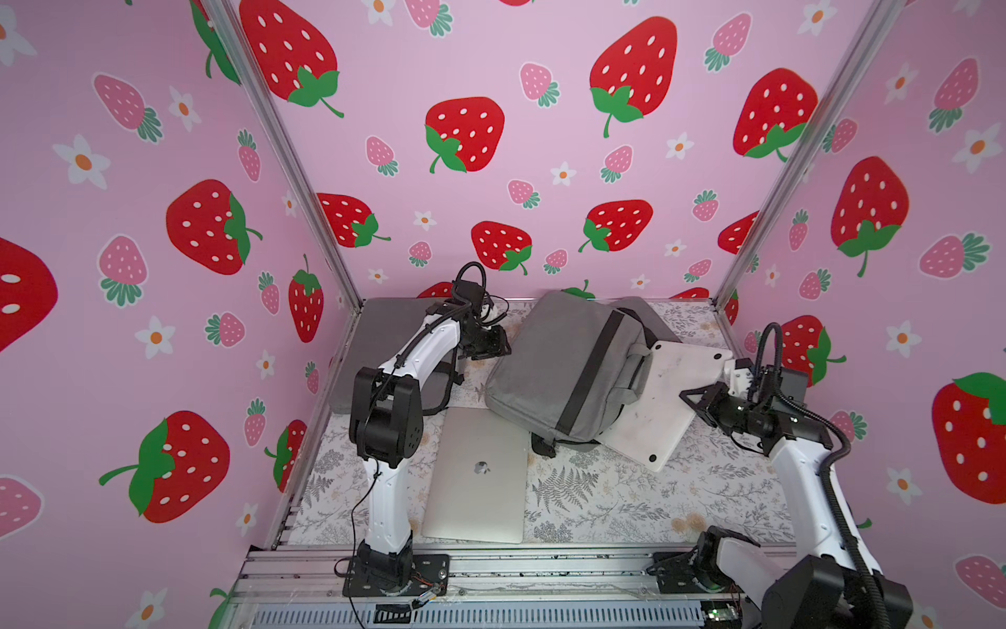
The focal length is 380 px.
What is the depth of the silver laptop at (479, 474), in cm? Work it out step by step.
Endpoints: (430, 471), (528, 478)
Actual size ~ 23.2 cm
Size in pixels = sqrt((528 - 430)**2 + (478 - 471)**2) = 98 px
Depth = focal length * actual size / size in pixels = 380 * 23.2 / 98 = 90.0 cm
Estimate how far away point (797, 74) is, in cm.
79.4
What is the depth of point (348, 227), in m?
1.065
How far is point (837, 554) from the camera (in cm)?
41.2
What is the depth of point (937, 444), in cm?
61.8
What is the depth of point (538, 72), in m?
0.787
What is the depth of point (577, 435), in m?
0.873
